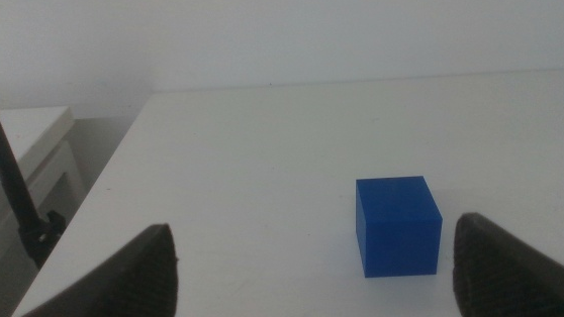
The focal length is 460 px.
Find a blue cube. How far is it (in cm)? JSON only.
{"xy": [397, 226], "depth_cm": 29.5}
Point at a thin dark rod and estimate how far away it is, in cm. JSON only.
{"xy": [5, 172], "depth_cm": 40.0}
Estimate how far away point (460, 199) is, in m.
0.39
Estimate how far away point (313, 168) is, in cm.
44.8
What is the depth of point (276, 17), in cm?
58.6
